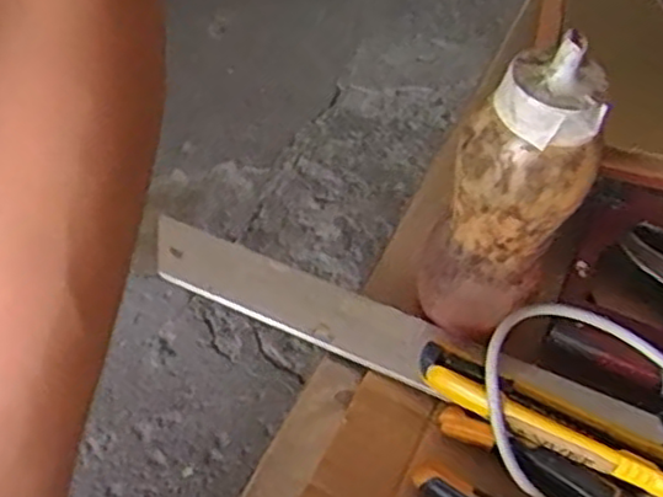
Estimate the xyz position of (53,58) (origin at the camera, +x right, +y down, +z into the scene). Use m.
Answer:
(-0.088, -0.060, 0.248)

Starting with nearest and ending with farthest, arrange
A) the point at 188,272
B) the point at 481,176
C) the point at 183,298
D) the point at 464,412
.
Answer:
the point at 481,176
the point at 464,412
the point at 188,272
the point at 183,298

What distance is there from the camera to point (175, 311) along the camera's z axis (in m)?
1.330

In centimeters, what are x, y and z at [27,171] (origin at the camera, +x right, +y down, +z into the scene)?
(-9.8, -2.5, 25.3)

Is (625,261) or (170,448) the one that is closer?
(625,261)

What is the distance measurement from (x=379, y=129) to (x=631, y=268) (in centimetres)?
124.8

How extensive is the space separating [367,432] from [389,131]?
1306mm

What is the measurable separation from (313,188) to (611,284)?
1.102 meters

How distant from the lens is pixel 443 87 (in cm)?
171.0

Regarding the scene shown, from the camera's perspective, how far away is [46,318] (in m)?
0.253

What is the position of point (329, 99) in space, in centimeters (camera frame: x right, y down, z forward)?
(-0.5, -31.6, 168.7)

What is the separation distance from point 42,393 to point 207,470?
96.8 centimetres

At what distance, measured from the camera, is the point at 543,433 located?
0.371 meters

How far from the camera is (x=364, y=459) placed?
0.391 metres

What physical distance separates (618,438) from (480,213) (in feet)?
0.425

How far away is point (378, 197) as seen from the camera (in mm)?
1516

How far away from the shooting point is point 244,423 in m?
1.225

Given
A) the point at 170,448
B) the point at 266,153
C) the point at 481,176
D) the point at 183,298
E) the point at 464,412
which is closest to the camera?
the point at 481,176

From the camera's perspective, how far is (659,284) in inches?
17.19

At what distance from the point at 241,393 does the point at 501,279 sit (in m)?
0.922

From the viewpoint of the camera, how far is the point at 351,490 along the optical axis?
1.252 ft

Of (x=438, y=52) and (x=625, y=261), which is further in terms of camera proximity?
(x=438, y=52)

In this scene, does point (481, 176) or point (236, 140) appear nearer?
point (481, 176)
